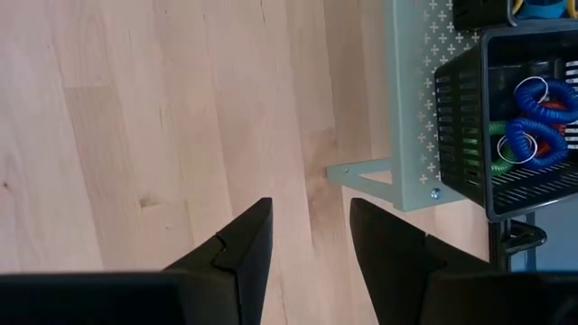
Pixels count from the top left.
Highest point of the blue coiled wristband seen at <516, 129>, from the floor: 18 cm.
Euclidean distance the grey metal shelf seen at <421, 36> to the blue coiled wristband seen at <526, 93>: 10 cm.
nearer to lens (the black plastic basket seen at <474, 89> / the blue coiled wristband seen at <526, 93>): The black plastic basket.
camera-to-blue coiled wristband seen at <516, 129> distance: 22 cm.
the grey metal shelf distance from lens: 21 cm.
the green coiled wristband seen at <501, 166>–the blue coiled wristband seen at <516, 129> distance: 3 cm.
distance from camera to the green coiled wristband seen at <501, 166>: 23 cm.
